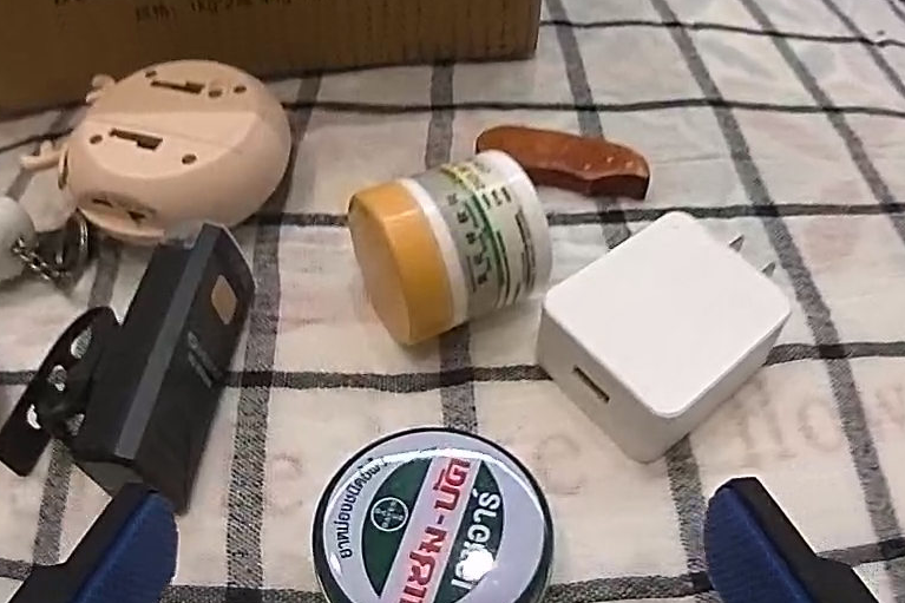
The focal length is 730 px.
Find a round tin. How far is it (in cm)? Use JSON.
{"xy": [433, 557], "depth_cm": 13.5}
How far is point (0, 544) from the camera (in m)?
0.151
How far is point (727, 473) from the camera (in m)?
0.164
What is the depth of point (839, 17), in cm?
31.3
